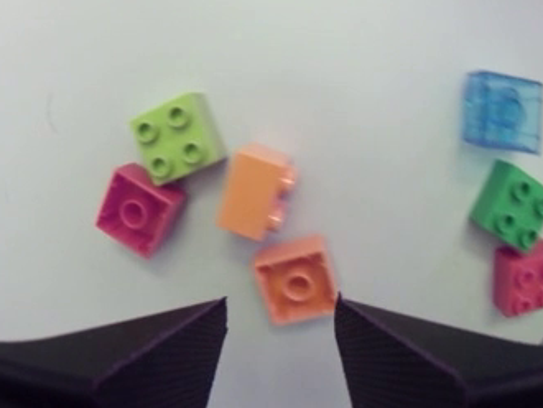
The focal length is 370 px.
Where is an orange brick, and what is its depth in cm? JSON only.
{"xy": [292, 267], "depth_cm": 15.8}
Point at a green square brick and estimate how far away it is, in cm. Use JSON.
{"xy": [515, 201], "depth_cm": 14.0}
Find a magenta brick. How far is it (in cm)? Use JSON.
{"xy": [142, 204], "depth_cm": 15.6}
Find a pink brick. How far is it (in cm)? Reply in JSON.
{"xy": [527, 270], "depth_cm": 14.4}
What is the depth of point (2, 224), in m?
0.197
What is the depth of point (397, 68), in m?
0.150
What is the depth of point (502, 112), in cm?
13.0
